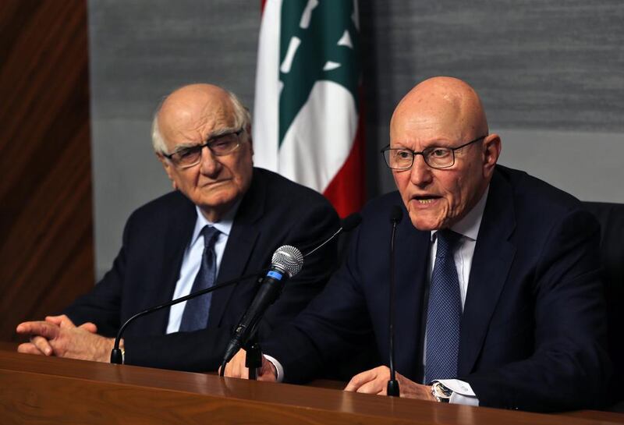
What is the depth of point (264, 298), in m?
4.367
